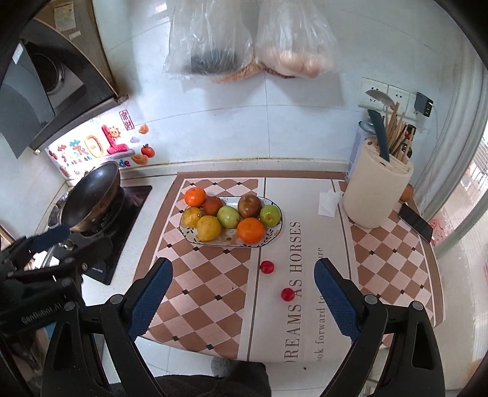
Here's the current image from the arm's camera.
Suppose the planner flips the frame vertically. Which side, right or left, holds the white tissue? right
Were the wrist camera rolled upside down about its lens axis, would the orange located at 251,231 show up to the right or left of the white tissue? right
